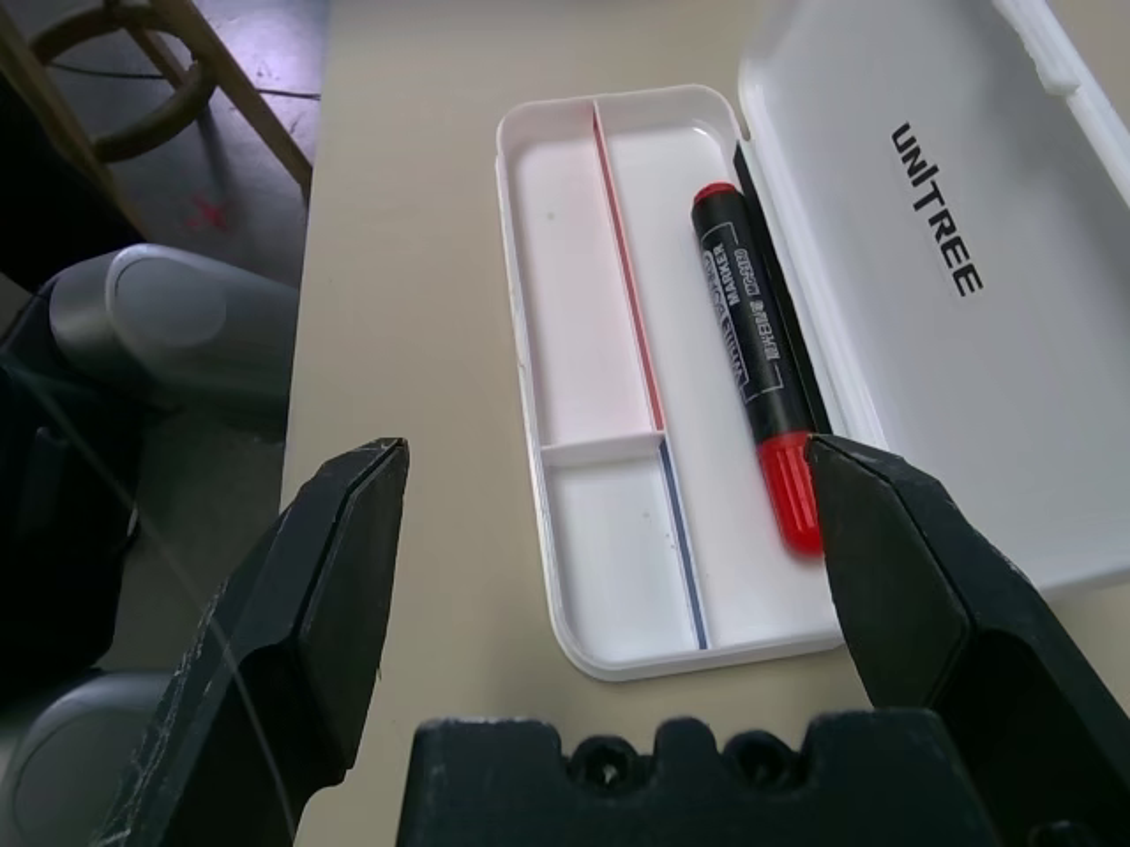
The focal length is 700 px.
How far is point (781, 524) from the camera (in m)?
0.193
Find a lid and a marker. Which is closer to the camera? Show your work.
Lid: pixel (943, 180), depth: about 17.4 cm
Marker: pixel (747, 309), depth: about 21.3 cm
Comparison: 17.4 < 21.3
Answer: lid
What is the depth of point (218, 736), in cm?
6.8
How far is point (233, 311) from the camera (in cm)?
40.5
